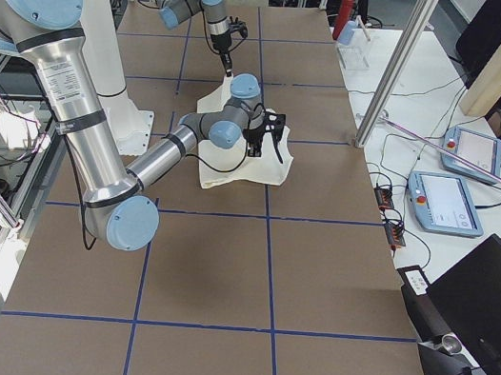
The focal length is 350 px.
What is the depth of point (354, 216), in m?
1.236
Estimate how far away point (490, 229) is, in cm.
132.0
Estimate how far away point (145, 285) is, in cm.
108.4
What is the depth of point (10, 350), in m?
0.971
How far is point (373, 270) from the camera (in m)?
1.115
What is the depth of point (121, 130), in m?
1.410
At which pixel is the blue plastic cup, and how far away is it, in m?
(345, 37), 1.975 m
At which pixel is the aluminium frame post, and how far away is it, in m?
(420, 15), 1.015 m
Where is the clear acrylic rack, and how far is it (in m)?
(355, 55), 1.976 m
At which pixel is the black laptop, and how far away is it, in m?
(470, 302), 0.880 m
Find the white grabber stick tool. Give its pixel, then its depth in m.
(385, 115), 1.677 m
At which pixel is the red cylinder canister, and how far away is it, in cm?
(344, 13), 200.9 cm
